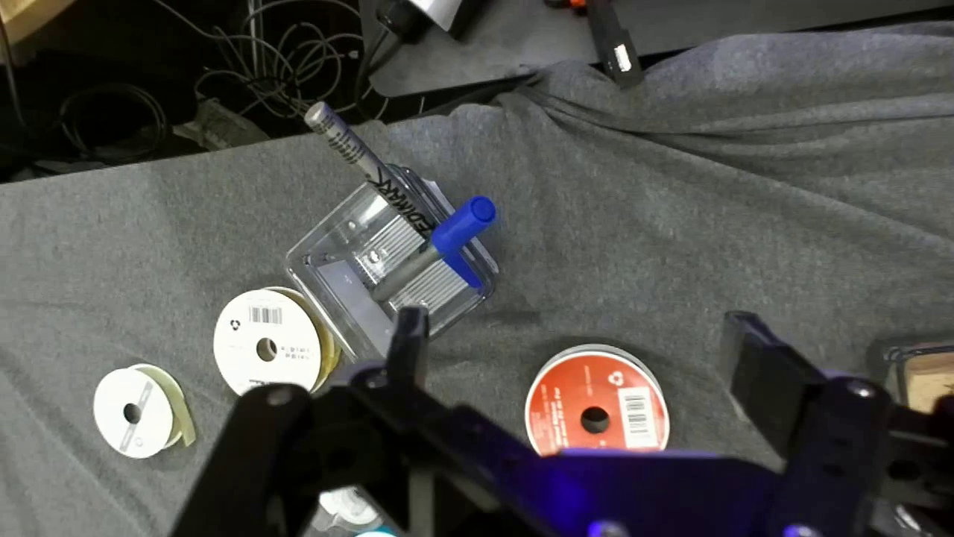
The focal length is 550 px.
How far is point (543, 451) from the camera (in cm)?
40.3
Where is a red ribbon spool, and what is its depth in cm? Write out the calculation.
Pixel: (597, 396)
Edges: (525, 400), (663, 395)
Span in pixels = √((663 − 525)² + (400 − 395)²) = 138 px
Real span ≈ 9.6 cm
Distance from the camera = focal length × real span / span in pixels = 550 × 9.6 / 138 = 38.3 cm
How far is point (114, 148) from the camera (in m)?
0.697
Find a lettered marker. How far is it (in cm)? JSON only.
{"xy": [373, 167], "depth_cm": 30.9}
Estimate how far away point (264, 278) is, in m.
0.470
